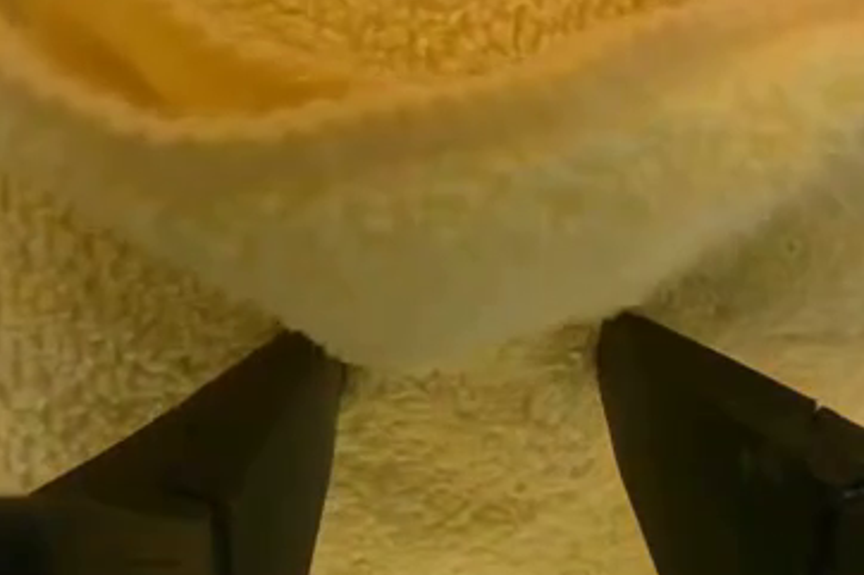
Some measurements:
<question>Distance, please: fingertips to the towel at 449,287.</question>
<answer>Close to 1.9 centimeters.</answer>
